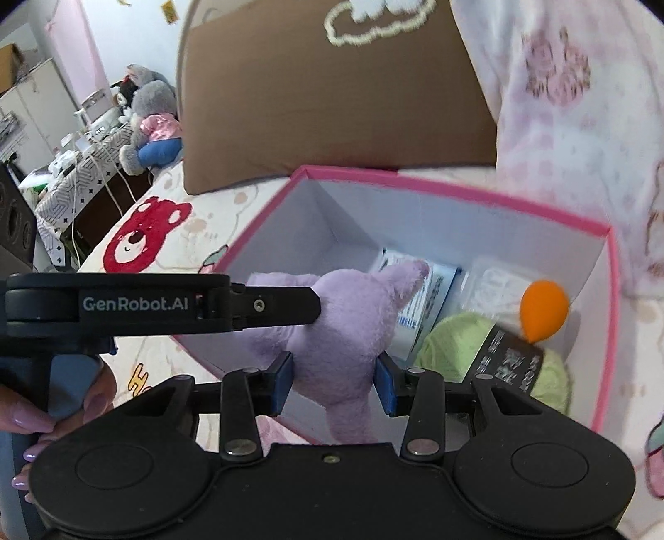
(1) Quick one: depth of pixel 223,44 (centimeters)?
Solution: 39.3 cm.
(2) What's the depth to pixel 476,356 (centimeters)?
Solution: 17.0 cm.
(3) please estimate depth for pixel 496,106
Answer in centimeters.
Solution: 24.4 cm.
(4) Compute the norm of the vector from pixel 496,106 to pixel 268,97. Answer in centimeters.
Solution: 31.0 cm.
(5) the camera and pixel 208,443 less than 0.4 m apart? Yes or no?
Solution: Yes.
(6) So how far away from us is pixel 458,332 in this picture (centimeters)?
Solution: 18.7 cm.
